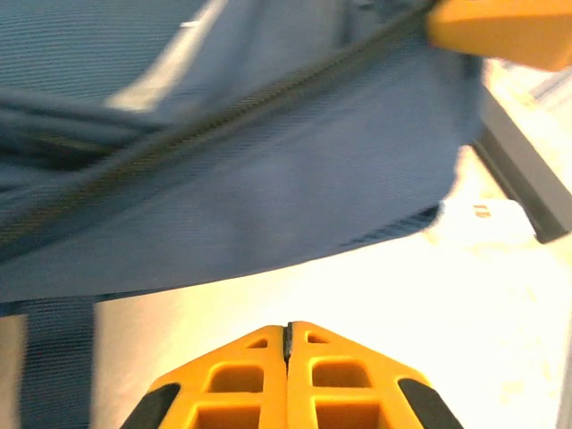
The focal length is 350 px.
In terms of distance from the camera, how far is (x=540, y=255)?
343 mm

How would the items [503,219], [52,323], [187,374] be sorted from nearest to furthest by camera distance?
[187,374] → [52,323] → [503,219]

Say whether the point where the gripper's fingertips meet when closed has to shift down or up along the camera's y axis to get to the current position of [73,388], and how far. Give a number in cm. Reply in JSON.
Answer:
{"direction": "down", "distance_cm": 3.5}

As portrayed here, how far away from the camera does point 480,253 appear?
303mm

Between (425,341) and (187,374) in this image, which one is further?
(425,341)

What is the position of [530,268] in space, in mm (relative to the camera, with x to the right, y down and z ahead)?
(233, 51, 326)

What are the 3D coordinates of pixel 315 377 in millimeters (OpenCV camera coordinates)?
(7, 34, 72)

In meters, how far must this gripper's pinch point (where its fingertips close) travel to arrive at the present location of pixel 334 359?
0.03

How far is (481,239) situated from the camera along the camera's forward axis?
0.30m

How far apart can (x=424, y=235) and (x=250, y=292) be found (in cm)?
16.0

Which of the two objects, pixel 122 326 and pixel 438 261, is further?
pixel 438 261

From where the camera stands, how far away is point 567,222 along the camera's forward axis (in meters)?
0.35

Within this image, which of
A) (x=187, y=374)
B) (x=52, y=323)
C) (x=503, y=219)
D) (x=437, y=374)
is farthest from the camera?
(x=503, y=219)

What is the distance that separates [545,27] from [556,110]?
0.63m

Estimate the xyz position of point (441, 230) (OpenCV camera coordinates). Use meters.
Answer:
(0.130, 0.013, 0.286)

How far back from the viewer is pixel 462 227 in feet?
0.96

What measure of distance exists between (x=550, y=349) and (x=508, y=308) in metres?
0.05

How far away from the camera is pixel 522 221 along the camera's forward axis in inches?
12.93

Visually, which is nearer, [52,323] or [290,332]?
[290,332]

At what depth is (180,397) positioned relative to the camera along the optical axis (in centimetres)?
5.9

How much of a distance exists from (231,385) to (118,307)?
11.3 cm

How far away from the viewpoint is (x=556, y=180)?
1.260 feet

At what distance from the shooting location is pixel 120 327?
6.33 inches

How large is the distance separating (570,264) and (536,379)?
16.2 cm

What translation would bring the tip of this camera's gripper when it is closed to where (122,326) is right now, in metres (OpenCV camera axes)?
(-0.076, 0.017, 0.068)

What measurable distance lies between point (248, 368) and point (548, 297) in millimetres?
353

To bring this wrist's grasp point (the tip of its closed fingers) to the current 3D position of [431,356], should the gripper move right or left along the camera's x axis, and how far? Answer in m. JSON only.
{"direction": "right", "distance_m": 0.096}
